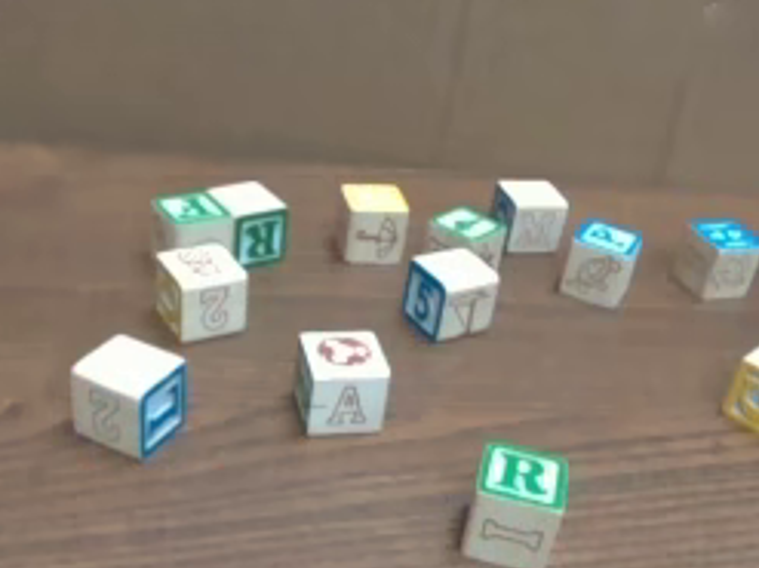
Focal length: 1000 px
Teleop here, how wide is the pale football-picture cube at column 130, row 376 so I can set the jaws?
4.2 cm

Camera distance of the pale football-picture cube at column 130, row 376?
35.7 cm

